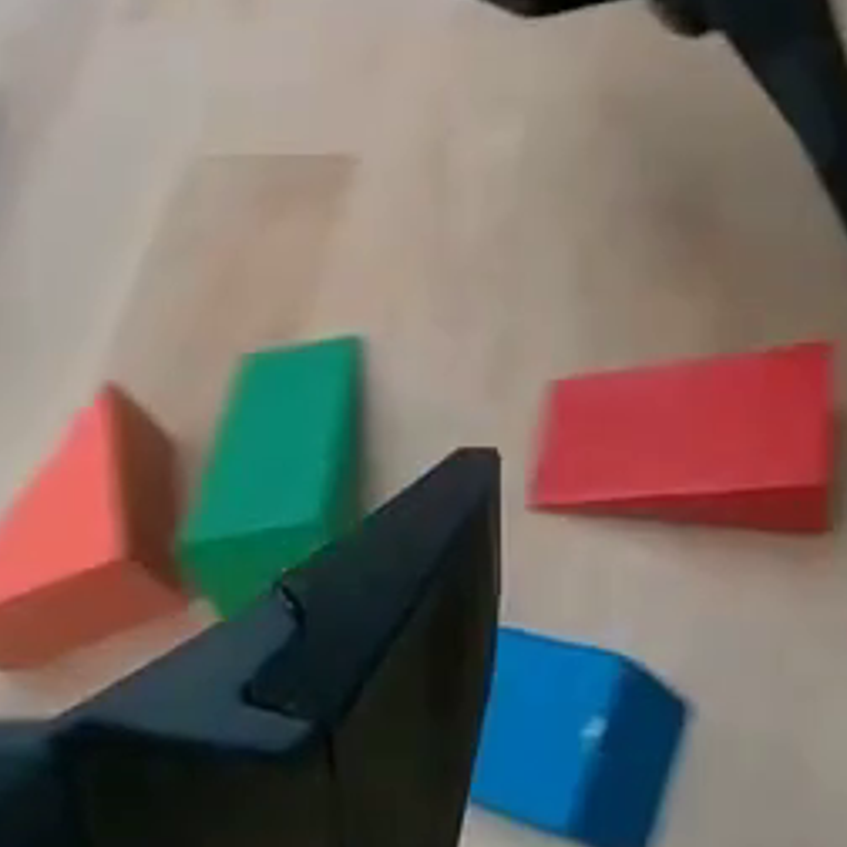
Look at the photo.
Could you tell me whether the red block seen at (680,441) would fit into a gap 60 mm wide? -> Yes
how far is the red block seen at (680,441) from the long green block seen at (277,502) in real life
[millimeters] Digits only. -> 77
